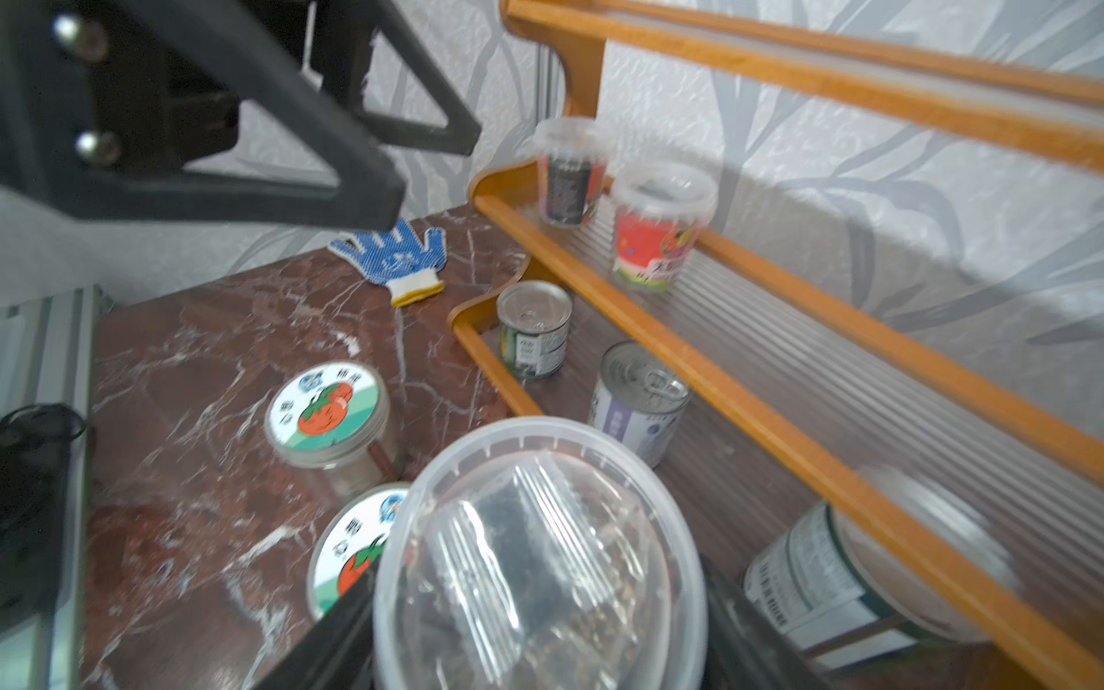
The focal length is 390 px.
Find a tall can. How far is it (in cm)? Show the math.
Position in the image: (638, 403)
Endpoints: (599, 374), (675, 426)
Apparent size = √((675 - 599)² + (426 - 374)²) = 92 px
Physical size ≈ 6.9 cm
Distance from the camera = focal length · physical size / apparent size = 390 · 6.9 / 92 = 29.2 cm
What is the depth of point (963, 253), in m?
0.384
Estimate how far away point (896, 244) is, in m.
0.422
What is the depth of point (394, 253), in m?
0.571
